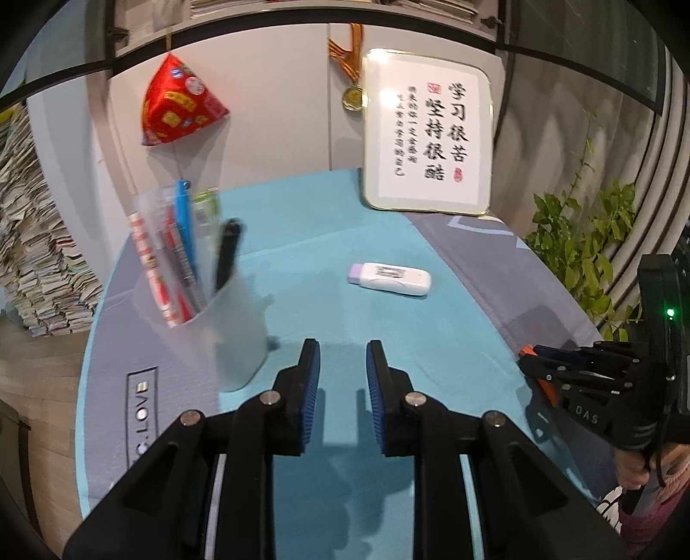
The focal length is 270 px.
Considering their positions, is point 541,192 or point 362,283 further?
point 541,192

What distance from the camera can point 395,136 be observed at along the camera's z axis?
31.3 cm

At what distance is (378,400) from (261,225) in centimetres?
29.7

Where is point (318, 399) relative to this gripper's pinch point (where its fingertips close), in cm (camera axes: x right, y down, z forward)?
(-2.1, 5.2, 5.1)

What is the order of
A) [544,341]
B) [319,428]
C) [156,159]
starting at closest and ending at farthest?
[319,428] → [544,341] → [156,159]

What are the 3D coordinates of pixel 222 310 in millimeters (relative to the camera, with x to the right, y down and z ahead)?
(-69, 16, 136)

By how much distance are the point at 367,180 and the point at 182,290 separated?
0.270m

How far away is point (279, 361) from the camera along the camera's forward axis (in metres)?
0.202

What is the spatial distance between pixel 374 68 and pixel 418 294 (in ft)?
1.003

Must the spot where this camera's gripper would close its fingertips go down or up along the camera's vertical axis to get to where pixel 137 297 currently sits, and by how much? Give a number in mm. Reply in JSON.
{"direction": "up", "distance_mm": 25}

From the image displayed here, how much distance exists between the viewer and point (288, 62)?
0.412 meters

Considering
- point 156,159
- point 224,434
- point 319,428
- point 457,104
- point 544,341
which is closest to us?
point 224,434

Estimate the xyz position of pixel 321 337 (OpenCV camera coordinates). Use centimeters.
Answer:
(-2.1, 4.7, 21.9)

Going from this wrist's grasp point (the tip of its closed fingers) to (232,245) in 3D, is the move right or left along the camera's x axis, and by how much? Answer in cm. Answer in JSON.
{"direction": "left", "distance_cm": 5.6}

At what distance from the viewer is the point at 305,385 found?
0.088 m

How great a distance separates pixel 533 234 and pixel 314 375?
589mm

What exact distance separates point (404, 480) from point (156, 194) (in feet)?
0.814

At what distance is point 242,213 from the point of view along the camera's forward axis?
1.142ft

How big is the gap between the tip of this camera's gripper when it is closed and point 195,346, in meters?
0.088

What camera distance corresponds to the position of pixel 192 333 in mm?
124

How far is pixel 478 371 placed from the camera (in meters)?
0.194

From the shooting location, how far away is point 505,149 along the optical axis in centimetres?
71.3

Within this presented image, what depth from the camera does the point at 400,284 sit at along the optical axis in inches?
9.48

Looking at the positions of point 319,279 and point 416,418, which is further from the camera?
point 319,279

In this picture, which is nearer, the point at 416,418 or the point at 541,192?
the point at 416,418

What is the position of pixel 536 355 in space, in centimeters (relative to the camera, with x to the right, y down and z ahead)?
(16.7, 6.5, 18.2)

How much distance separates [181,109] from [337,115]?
357 millimetres
